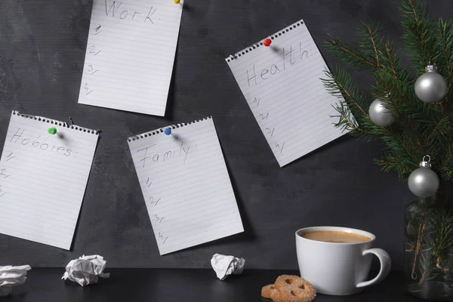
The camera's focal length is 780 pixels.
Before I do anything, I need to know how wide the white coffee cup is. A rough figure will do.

about 12 cm

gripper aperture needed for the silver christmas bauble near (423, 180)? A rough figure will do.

about 4 cm

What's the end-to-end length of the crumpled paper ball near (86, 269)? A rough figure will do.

about 6 cm

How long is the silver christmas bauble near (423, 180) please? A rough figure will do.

about 5 cm

